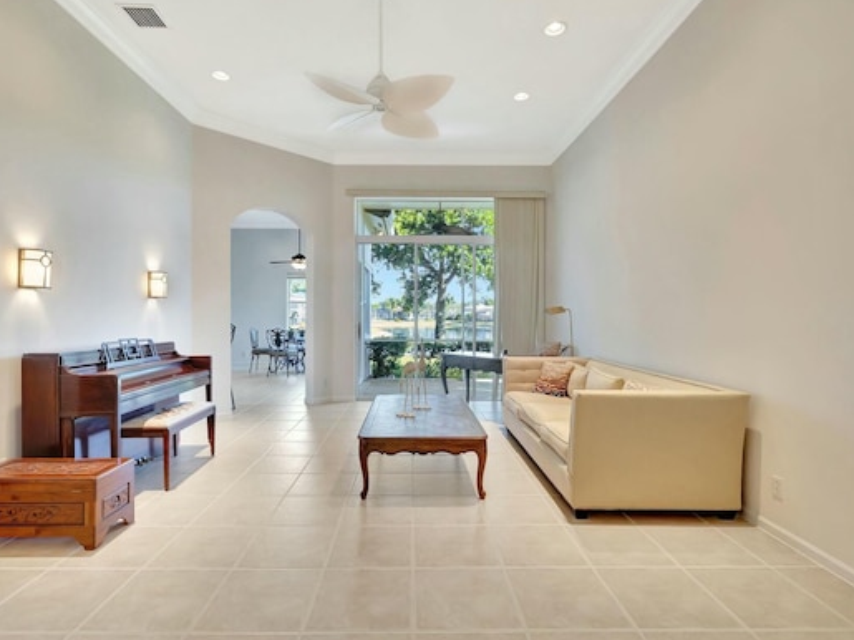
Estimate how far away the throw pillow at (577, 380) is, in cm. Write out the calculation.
Endpoints: (578, 364), (570, 397)
Actual size ≈ 32.6 cm
Apparent size = √((578 - 570)² + (397 - 364)²) = 34 px
Focal length ≈ 480 px
Distance = focal length · actual size / apparent size = 480 · 32.6 / 34 = 460.2 cm
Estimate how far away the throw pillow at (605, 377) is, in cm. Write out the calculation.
Endpoints: (586, 381), (625, 381)
Actual size ≈ 31.9 cm
Apparent size = 625 - 586 = 39 px
Distance = focal length · actual size / apparent size = 480 · 31.9 / 39 = 392.6 cm
